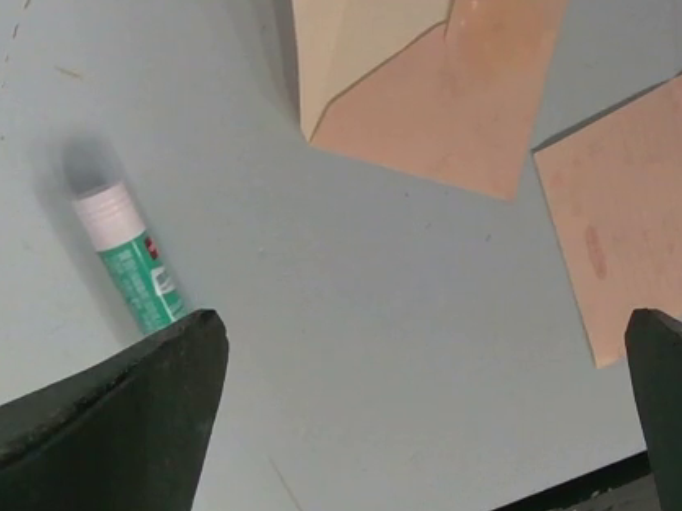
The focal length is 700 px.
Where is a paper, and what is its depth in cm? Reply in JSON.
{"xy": [677, 185], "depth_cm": 42.1}
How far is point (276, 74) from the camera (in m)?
0.298
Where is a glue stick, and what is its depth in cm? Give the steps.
Location: (106, 209)
Edges: (108, 269), (155, 244)
Apparent size = √((155 - 108)² + (269 - 244)²) = 53 px
Real size ≈ 2.0 cm
Depth = focal length × real size / apparent size = 700 × 2.0 / 53 = 26.4 cm
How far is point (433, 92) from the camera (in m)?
0.333
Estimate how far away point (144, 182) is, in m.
0.281
